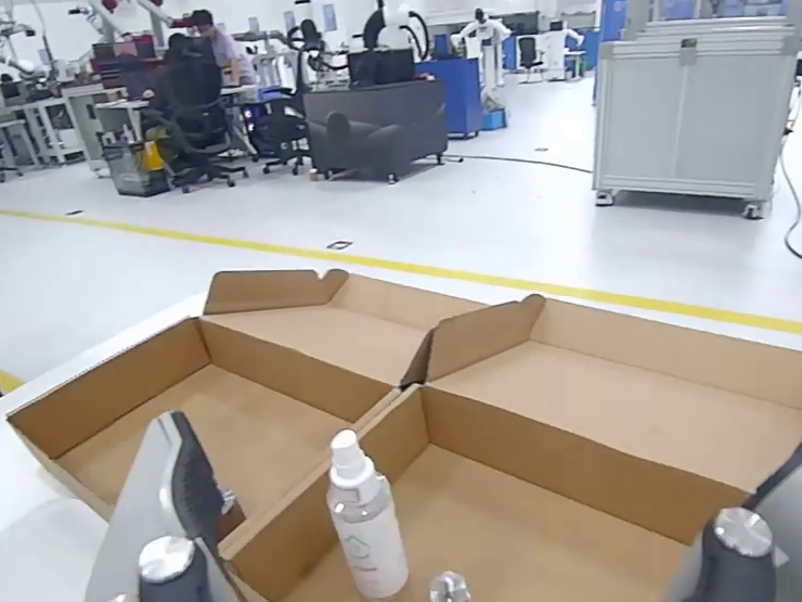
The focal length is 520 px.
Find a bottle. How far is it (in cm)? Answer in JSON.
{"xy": [358, 497], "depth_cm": 30.6}
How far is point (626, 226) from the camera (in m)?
2.502
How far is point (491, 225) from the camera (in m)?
2.675
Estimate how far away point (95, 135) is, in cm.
424.0
